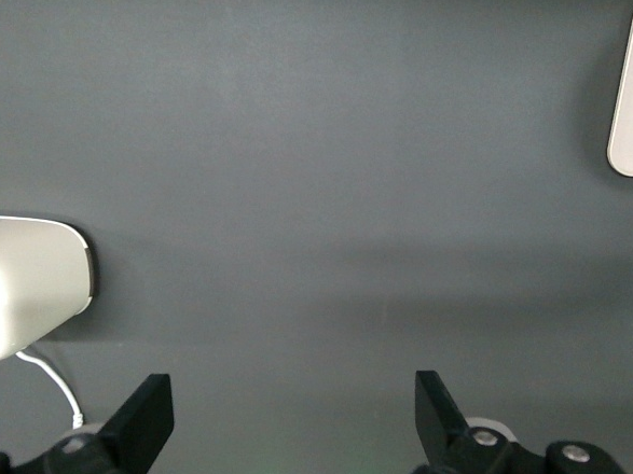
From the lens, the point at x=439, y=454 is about 11.9 cm away.
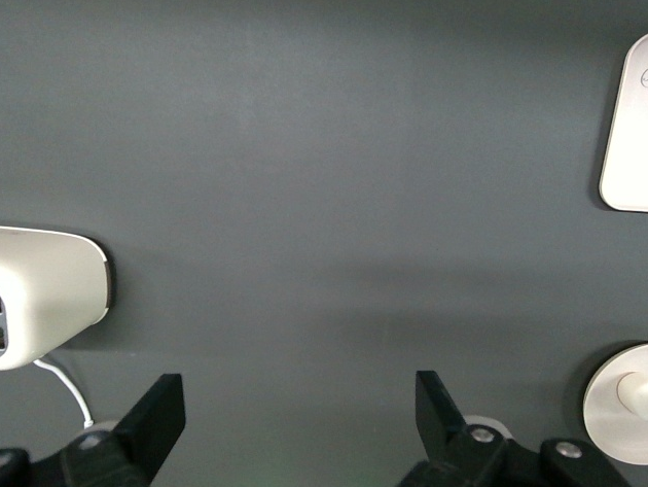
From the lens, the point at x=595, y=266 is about 55.9 cm away.
